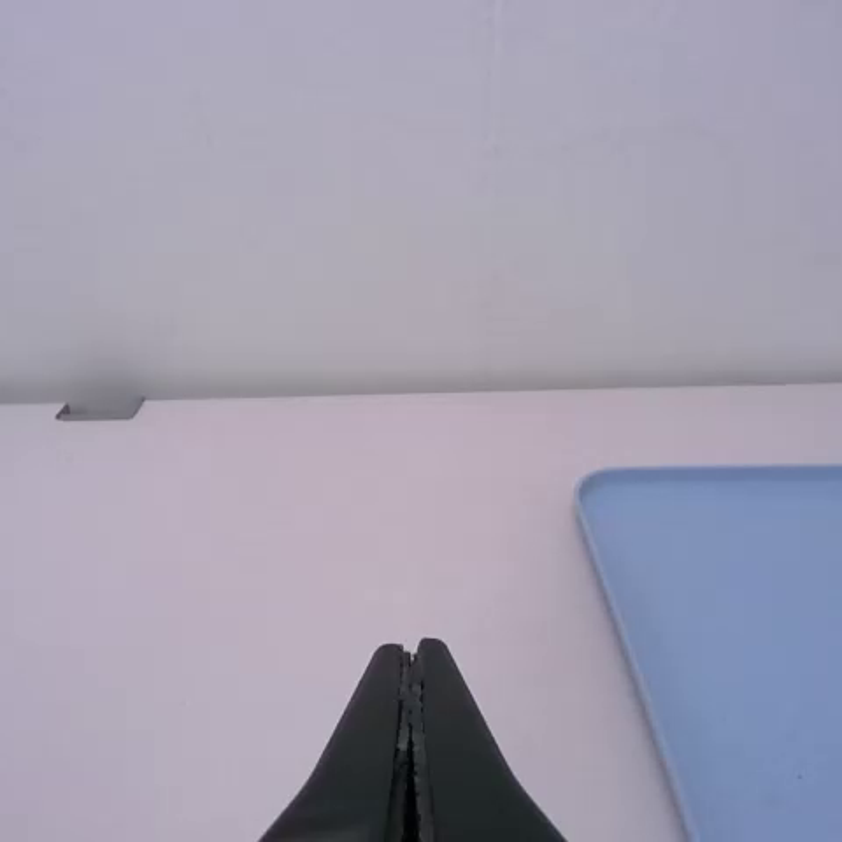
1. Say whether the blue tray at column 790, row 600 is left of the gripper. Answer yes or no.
no
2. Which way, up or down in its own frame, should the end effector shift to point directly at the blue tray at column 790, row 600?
You'd move down.
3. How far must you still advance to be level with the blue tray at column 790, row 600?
That'd be 22.0 centimetres.
